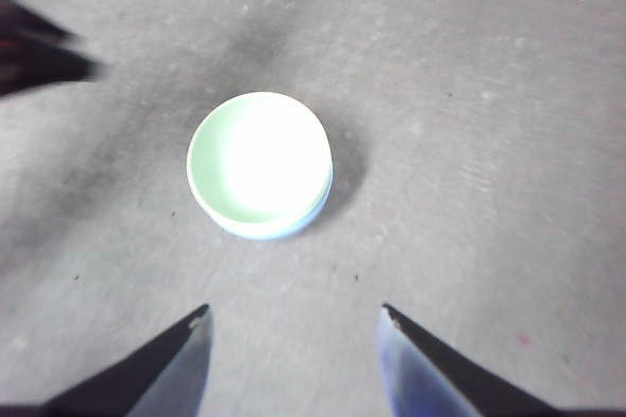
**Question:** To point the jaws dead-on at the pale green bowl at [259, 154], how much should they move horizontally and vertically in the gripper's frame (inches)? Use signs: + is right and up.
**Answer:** [-1.6, -1.7]

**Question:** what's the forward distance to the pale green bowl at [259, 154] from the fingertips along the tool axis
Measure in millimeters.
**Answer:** 404

